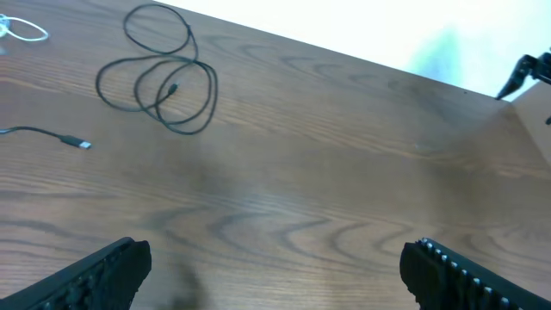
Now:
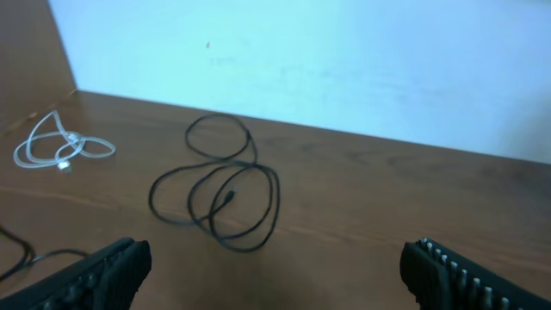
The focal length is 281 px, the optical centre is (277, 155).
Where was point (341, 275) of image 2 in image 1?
[261, 153]
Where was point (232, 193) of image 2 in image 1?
[175, 86]
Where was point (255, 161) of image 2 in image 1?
[196, 58]
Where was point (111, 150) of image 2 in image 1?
[44, 34]
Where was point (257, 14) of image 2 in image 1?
out of view
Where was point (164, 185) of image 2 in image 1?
[109, 75]
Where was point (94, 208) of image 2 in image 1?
[42, 92]
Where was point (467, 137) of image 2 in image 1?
[382, 52]
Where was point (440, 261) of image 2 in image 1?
on the gripper
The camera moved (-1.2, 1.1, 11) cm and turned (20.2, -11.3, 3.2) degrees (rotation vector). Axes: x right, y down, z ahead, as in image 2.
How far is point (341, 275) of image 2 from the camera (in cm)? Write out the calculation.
Same point in image 1: (261, 153)
Lens distortion: small
Without the rotation = (261, 153) rotated by (-20.2, 11.3, -3.2) degrees = (321, 256)
Disparity in x = 321 - 341 = -20 px
Pixels from centre = 321 - 277 = 44 px
Depth = (focal length * move right - pixels from centre * move ahead) / disparity = (281 * (-1.2) - 44 * 11) / (-20) = (-337.2 - 484) / (-20) = -821.2 / (-20) = 41.1 cm
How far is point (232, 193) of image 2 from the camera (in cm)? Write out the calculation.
Same point in image 1: (175, 86)
Lens distortion: small
Without the rotation = (175, 86) rotated by (-20.2, 11.3, -3.2) degrees = (235, 192)
Disparity in x = 235 - 232 = 3 px, too small to triangulate
Depth ≈ 50.4 cm
